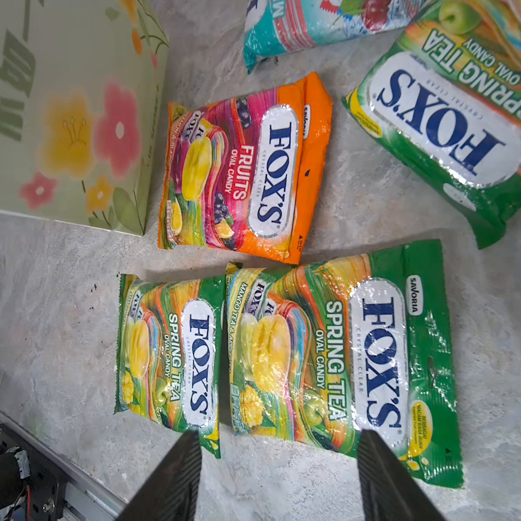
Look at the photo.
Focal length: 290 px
(1) Checking alignment with the green packet located at (340, 339): does the arm go left or right?
Solution: right
(2) Advance the TCP 7 cm along its approach direction: would it remain short of the green packet located at (340, 339)?
Solution: yes
